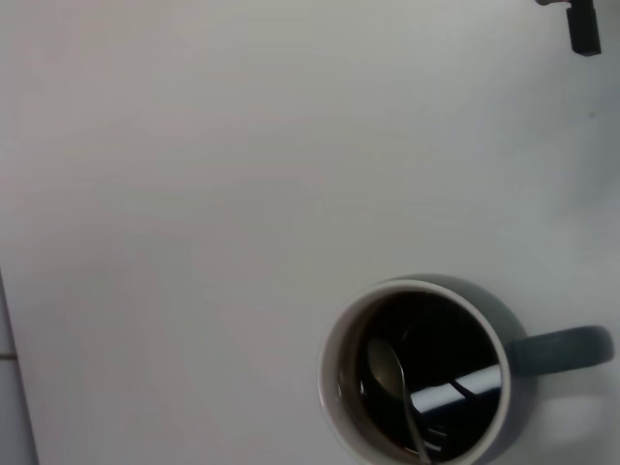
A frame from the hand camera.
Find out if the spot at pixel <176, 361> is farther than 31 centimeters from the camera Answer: Yes
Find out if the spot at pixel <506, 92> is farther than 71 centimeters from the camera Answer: No
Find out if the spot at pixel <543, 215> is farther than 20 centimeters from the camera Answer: Yes
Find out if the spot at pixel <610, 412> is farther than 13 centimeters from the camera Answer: Yes
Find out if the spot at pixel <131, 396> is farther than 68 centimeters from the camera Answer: No
